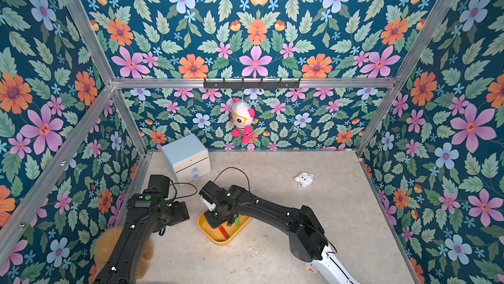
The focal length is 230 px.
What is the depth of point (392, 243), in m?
0.912
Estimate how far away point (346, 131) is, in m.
1.172
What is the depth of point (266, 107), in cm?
107.2
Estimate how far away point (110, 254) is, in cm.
69.7
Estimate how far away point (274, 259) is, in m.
0.867
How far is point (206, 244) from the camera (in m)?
0.906
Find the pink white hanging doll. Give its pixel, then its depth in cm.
(243, 114), 98.1 cm
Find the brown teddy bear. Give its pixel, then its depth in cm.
(106, 241), 70.1 cm
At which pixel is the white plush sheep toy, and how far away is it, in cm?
(304, 179), 106.3 cm
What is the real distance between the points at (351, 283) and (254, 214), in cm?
33.5
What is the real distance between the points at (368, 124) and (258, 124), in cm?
55.1
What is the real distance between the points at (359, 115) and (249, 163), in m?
0.587
